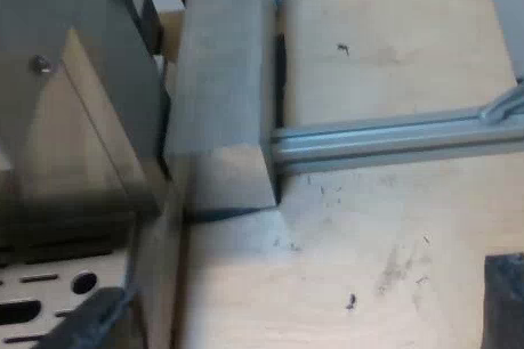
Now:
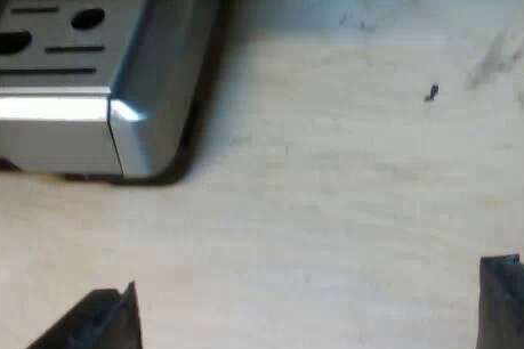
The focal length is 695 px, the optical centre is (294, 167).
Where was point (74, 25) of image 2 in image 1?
[74, 290]
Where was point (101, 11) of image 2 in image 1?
[93, 276]
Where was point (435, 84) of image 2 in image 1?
[353, 294]
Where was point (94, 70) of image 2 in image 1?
hidden
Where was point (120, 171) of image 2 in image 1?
out of view
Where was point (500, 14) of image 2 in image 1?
[392, 228]
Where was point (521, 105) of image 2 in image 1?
[416, 306]
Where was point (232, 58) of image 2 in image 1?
[194, 285]
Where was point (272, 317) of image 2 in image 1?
out of view
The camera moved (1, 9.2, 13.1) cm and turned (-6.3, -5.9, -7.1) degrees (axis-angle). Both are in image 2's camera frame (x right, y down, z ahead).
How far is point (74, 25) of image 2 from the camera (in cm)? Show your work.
Same point in image 1: (74, 290)
Lens distortion: small
Without the rotation = (74, 290) rotated by (6.3, 5.9, 7.1) degrees = (144, 188)
Disparity in y = 188 - 25 = 163 px
Pixels from centre = 188 - 167 = 21 px
Depth = (focal length * move down - pixels from centre * move ahead) / disparity = (695 * 9.2 - 21 * 13.1) / 163 = (6394 - 275.1) / 163 = 6118.9 / 163 = 37.5 cm
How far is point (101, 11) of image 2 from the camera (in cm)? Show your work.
Same point in image 1: (93, 276)
Lens distortion: small
Without the rotation = (93, 276) rotated by (6.3, 5.9, 7.1) degrees = (163, 177)
Disparity in y = 177 - 11 = 166 px
Pixels from centre = 177 - 167 = 10 px
Depth = (focal length * move down - pixels from centre * move ahead) / disparity = (695 * 9.2 - 10 * 13.1) / 166 = (6394 - 131) / 166 = 6263 / 166 = 37.7 cm
